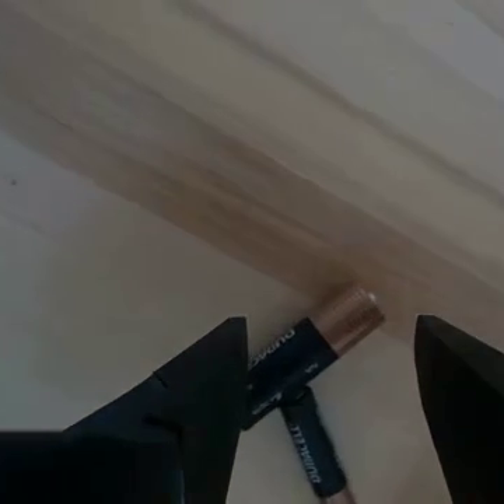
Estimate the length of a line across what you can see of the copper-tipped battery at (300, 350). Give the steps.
Physical size ≈ 1.3 cm
Endpoints: (286, 333), (317, 372)
Size in the image = √((317 - 286)² + (372 - 333)²) = 50 px
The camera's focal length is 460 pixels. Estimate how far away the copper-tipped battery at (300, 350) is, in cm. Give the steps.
Distance = focal length × physical size / size in the image = 460 × 1.3 / 50 = 12.0 cm
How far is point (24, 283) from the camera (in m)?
0.12
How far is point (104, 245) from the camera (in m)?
0.12
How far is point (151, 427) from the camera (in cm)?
5.8
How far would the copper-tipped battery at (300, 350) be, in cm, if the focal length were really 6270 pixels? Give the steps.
Distance = focal length × physical size / size in the image = 6270 × 1.3 / 50 = 163.0 cm
